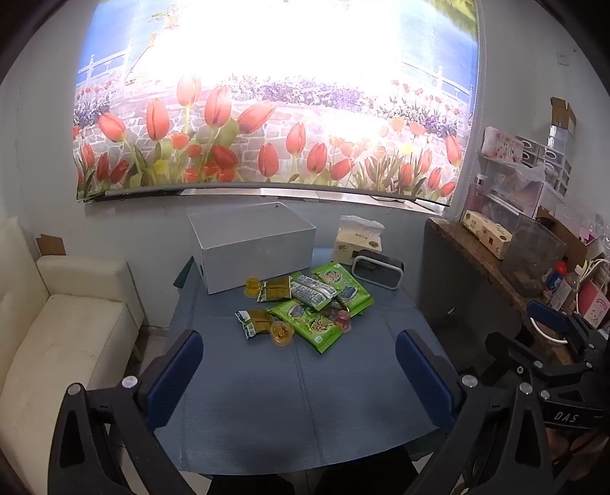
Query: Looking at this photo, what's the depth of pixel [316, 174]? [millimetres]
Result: approximately 679 mm
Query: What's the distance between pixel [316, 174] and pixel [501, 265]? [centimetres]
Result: approximately 68.9 cm
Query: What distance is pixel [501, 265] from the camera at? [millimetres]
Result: approximately 574 mm
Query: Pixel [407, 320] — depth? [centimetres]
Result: approximately 50.8 cm
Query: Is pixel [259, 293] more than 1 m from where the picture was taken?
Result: no
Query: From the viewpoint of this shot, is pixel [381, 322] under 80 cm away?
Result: yes
